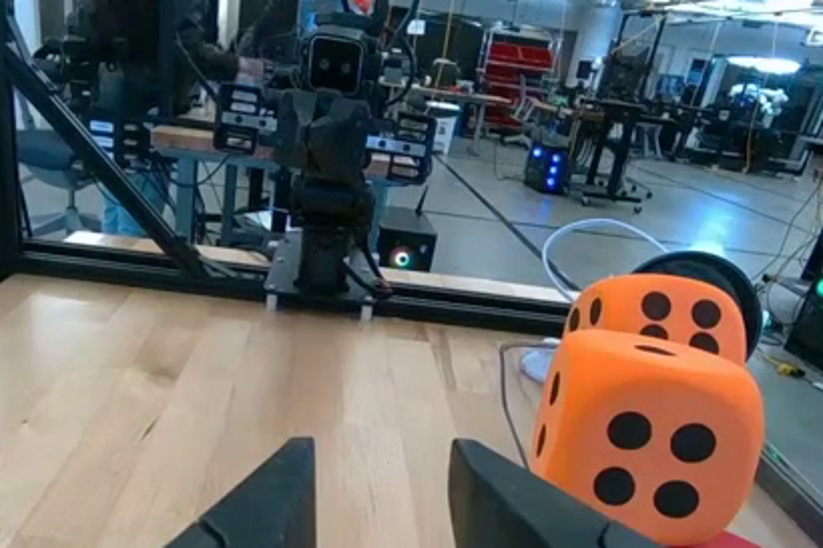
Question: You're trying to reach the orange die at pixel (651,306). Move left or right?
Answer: right

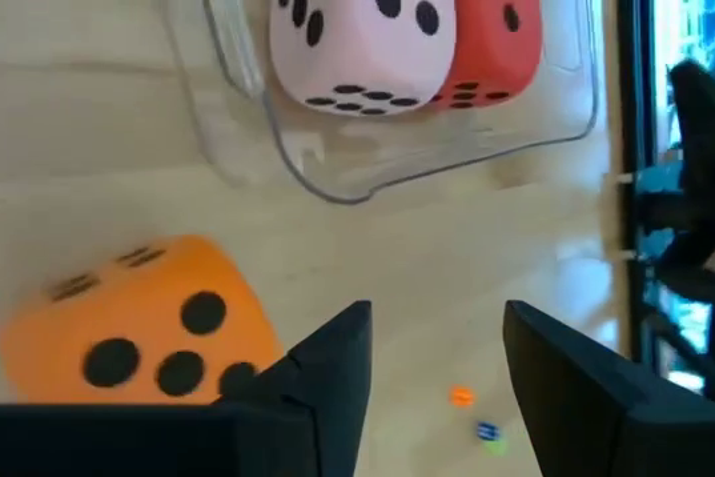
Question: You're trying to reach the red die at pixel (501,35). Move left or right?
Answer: right

